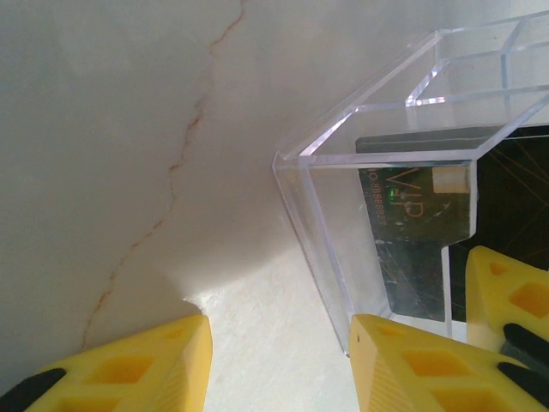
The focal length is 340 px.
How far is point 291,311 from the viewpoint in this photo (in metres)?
0.12

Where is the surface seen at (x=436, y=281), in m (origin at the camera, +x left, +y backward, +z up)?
(-0.059, -0.122, -0.027)

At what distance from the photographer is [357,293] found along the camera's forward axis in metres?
0.14

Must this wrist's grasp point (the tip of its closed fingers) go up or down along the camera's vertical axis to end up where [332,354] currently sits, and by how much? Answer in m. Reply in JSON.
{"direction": "down", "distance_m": 0.029}

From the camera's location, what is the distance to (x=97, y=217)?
2.66 inches

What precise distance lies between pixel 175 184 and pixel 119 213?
0.01 meters

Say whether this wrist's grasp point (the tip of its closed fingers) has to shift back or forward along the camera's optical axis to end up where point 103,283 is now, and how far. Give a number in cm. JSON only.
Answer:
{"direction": "back", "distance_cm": 2.2}

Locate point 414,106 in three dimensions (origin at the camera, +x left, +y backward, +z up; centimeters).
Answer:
(-5.6, -13.4, 3.9)

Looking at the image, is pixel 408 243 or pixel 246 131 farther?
pixel 408 243

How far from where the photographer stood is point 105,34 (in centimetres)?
6.0

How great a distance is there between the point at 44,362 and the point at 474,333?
4.28 inches

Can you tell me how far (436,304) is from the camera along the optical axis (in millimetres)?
129

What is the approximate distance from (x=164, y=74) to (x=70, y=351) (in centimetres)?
6.2

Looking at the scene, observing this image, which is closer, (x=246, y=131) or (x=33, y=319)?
(x=33, y=319)

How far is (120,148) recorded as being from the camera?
0.220ft

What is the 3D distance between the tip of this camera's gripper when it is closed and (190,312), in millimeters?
25

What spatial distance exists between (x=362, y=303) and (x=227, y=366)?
65 mm

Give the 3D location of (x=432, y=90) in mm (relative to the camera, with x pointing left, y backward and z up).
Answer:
(-66, -141, 48)

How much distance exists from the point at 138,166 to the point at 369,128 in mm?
80

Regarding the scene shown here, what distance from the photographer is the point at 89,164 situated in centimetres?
6.4

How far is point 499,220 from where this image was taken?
0.10 meters

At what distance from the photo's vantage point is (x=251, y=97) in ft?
0.28

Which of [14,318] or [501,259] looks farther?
[501,259]

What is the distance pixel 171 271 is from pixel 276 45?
0.06 meters

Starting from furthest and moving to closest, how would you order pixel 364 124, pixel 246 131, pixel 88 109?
pixel 364 124 > pixel 246 131 > pixel 88 109

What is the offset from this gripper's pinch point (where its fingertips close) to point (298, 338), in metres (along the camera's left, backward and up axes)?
(-0.007, -0.032, -0.015)

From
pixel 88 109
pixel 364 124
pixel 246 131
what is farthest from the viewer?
pixel 364 124
